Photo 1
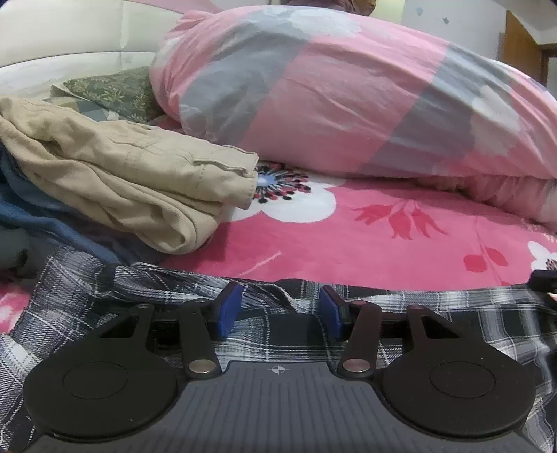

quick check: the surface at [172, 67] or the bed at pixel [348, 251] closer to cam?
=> The bed at pixel [348, 251].
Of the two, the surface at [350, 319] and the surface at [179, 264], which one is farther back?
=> The surface at [179, 264].
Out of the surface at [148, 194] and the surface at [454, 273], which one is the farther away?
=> The surface at [454, 273].
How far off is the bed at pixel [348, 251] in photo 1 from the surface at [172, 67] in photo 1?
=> Roughly 0.460 m.
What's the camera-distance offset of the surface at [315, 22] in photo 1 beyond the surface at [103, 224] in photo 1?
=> Roughly 0.152 m.
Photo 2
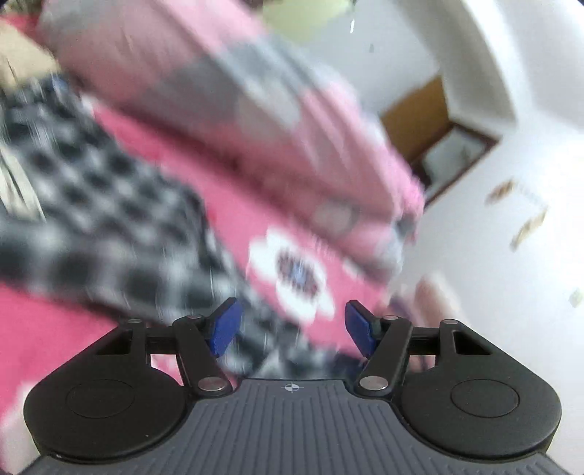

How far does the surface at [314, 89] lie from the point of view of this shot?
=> Roughly 0.460 m.
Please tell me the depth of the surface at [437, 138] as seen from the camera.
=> Roughly 2.566 m.
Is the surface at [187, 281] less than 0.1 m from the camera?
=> No.
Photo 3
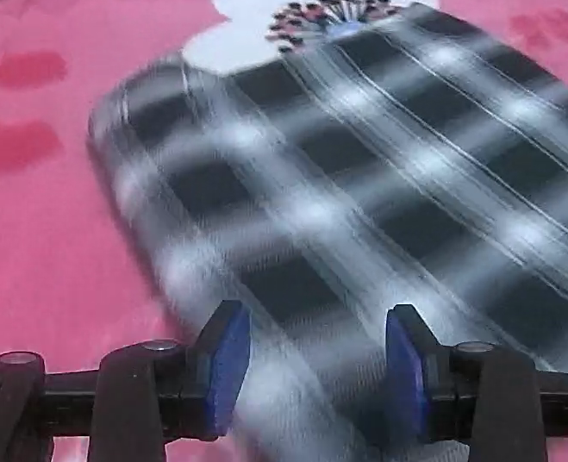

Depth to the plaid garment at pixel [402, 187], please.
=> Roughly 0.267 m.
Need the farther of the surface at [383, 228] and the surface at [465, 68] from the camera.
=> The surface at [465, 68].
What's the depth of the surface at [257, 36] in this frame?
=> Roughly 0.433 m.
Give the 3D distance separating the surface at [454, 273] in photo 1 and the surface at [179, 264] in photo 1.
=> Roughly 0.278 m.
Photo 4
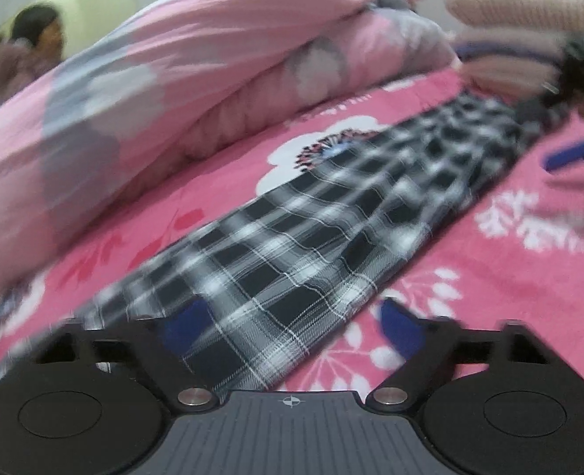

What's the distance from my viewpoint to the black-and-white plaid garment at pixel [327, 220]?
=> Roughly 0.295 m.
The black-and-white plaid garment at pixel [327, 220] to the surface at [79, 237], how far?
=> Roughly 0.445 m.
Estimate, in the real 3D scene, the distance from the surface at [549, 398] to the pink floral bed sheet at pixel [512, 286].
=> Roughly 0.148 m.
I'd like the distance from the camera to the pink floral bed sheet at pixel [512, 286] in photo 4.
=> Roughly 0.172 m.
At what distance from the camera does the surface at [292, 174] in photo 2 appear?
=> Roughly 0.647 m.
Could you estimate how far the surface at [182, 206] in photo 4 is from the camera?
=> Roughly 0.464 m.
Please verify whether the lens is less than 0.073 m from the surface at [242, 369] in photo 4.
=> No.
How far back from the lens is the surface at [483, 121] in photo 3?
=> Roughly 0.301 m.
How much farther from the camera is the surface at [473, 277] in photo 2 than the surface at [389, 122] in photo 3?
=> 1.250 m.
